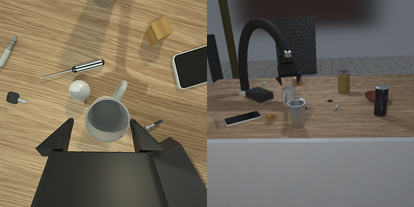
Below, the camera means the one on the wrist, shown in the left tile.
Does the gap between the lens and the mug @ (108, 116) exceed 50 cm?
no

Does the gap between the lens and the box @ (180, 177) exceed 40 cm?
no

Does the gap between the lens and the cube @ (158, 31) exceed 33 cm?
no

Does the gap between the lens and the bolt @ (152, 125) exceed 14 cm?
yes

Does the gap between the lens and the point at (108, 8) exceed 15 cm?
yes

Does the gap between the lens and the plug @ (7, 52) exceed 40 cm?
no

